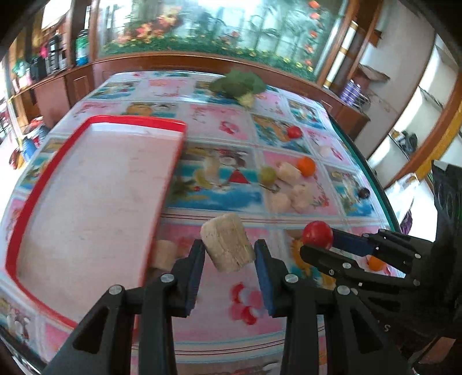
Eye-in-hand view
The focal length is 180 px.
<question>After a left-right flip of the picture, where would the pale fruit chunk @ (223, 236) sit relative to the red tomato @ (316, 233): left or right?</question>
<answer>Right.</answer>
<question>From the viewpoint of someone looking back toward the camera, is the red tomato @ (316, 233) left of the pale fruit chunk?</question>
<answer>Yes.</answer>
